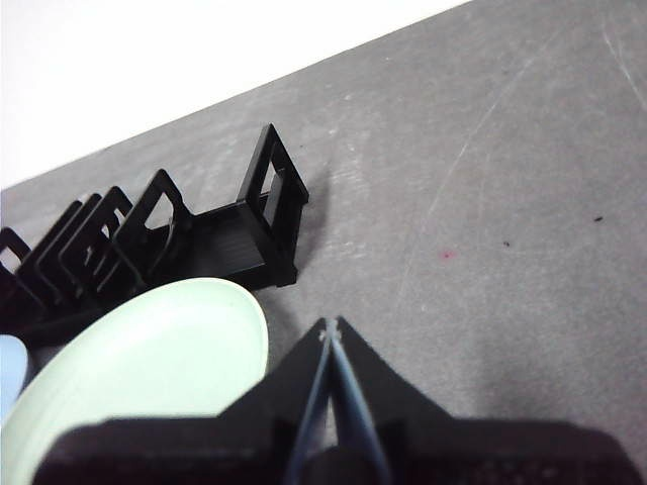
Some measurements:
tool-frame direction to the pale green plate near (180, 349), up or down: down
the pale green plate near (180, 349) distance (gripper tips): 22 cm
